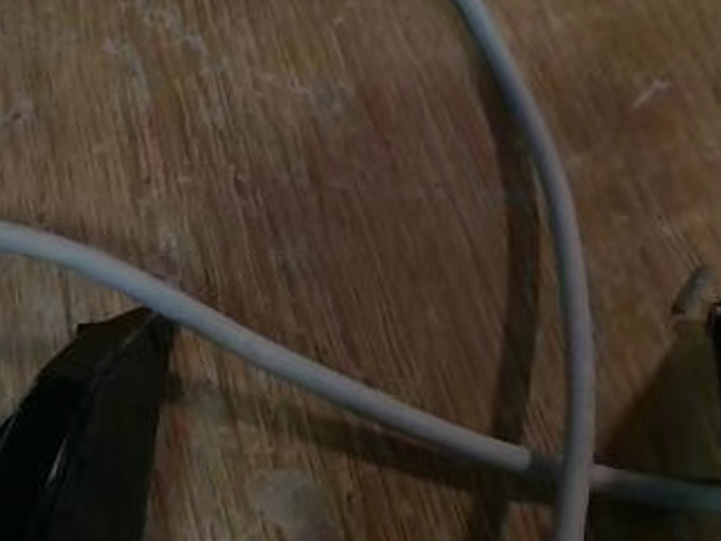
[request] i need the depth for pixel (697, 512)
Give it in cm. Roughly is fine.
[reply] 10 centimetres
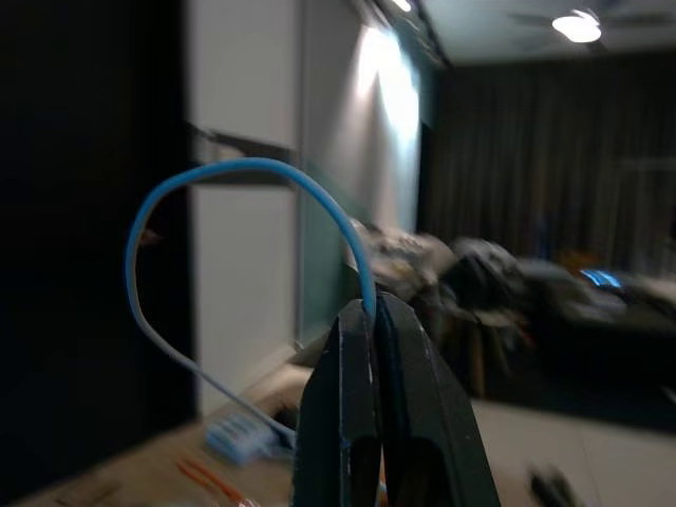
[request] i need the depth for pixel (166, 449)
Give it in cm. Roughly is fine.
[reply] 53 centimetres
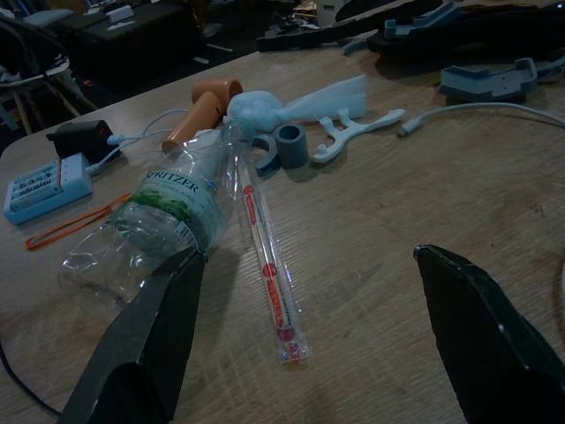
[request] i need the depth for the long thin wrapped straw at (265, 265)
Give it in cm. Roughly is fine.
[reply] 26 centimetres
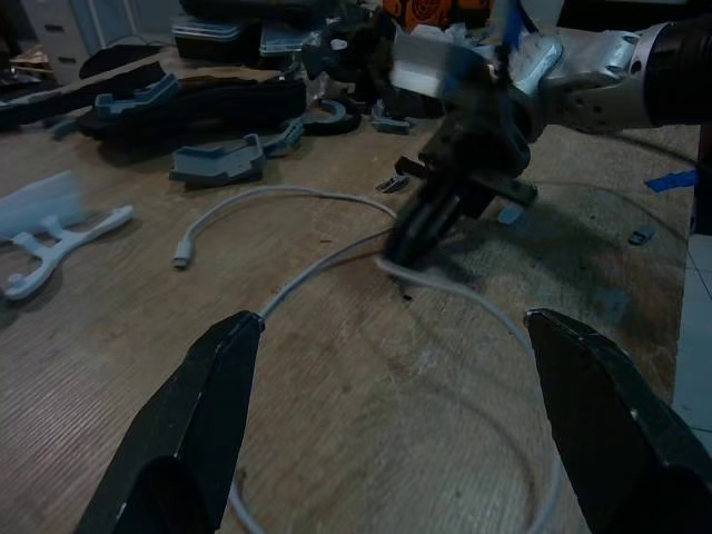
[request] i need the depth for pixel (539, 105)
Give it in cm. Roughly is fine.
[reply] 32 centimetres
